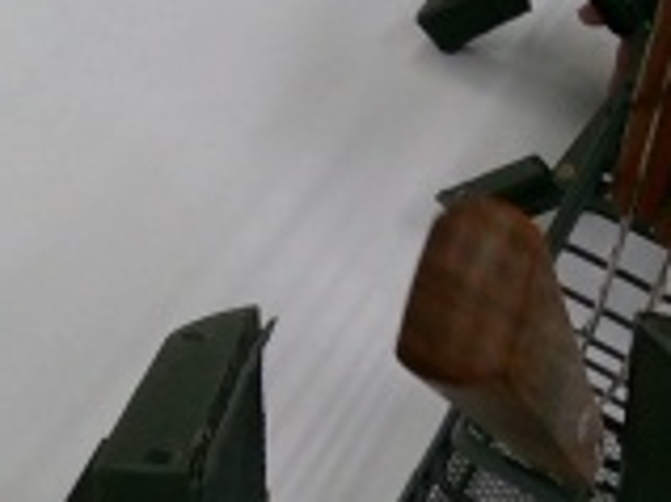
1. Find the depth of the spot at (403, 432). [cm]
about 28.7 cm
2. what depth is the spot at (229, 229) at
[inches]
about 12.6 in
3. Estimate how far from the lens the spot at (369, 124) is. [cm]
about 35.3 cm
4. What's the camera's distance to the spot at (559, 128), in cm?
about 36.5 cm
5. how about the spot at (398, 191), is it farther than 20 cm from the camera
yes
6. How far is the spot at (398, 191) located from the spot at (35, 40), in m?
about 0.146 m
